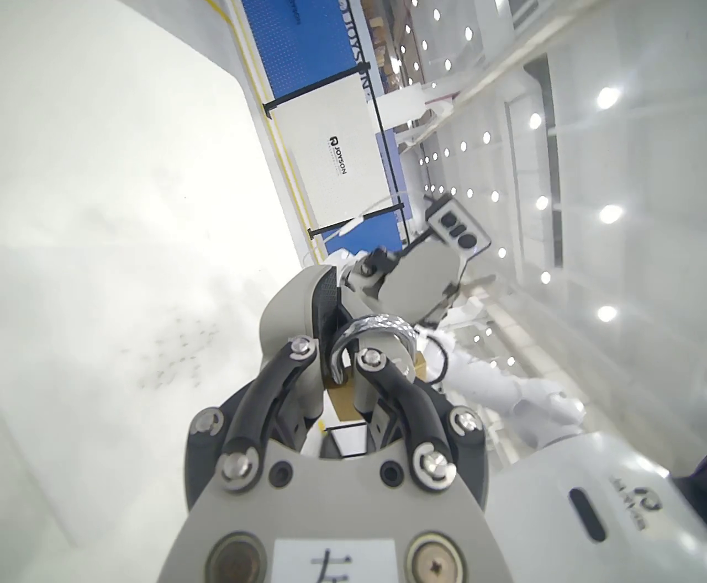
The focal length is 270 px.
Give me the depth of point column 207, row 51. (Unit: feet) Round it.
Looks like 6 ft.

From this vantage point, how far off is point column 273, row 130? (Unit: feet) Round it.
9 ft or so.

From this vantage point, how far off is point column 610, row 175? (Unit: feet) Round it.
Somewhere near 13 ft.

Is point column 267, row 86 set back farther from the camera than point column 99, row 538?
yes

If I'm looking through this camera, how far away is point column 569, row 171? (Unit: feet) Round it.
It's about 15 ft away.

